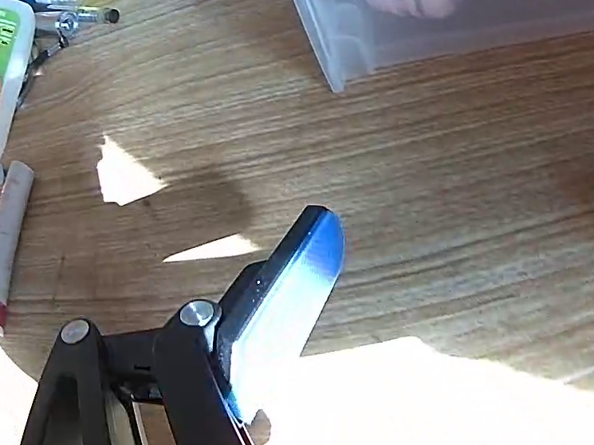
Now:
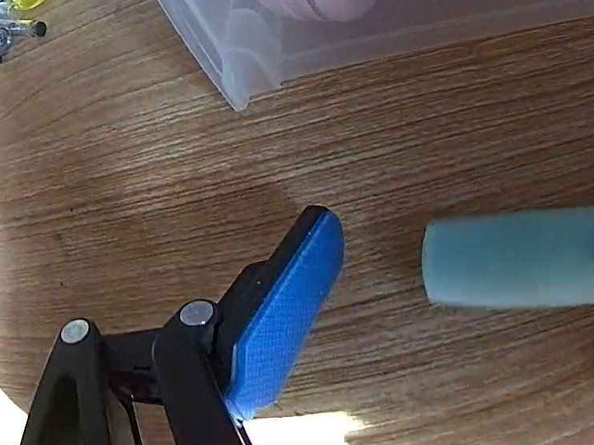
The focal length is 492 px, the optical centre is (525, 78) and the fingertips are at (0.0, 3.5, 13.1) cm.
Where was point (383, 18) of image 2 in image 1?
[463, 17]
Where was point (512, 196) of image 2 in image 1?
[580, 163]
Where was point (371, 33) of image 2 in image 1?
[453, 30]
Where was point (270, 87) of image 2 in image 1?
[365, 72]
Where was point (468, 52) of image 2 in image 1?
[538, 48]
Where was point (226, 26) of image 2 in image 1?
[331, 18]
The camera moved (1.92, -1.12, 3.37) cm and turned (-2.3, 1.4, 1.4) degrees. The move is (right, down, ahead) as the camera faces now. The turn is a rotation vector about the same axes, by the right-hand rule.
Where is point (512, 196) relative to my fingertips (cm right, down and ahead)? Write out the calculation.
Same point in image 1: (580, 163)
Lens distortion: small
Corrected for the turn = (580, 163) rotated by (2.3, -1.4, -1.4) degrees = (569, 141)
Disparity in x = 569 - 512 = 57 px
Pixels from centre = 569 - 525 = 44 px
Depth = (focal length * move right - pixels from centre * move ahead) / disparity = (492 * 1.92 - 44 * 3.37) / 57 = (944.64 - 148.28) / 57 = 796.36 / 57 = 14.0 cm
Right of the camera = (x - centre x) * depth / focal length = (512 - 525) * 14.0 / 492 = -0.4 cm
Down from the camera = (y - centre y) * depth / focal length = (196 - 78) * 14.0 / 492 = 3.4 cm
From the fingertips = (right, down, depth) - fingertips = (-0.4, 3.4, 14.0) - (0.0, 3.5, 13.1) = (-0.4, -0.1, 0.9) cm
Between the fingers? maybe
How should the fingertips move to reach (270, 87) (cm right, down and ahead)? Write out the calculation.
Same point in image 1: (365, 72)
Lens distortion: too large to triangulate
Depth by eye: about 14.9 cm
Right of the camera: about -8.6 cm
Down from the camera: about 0.3 cm
From the fingertips = (right, down, depth) - fingertips = (-8.6, 0.3, 14.9) - (0.0, 3.5, 13.1) = (-8.6, -3.2, 1.8) cm
Between the fingers? no
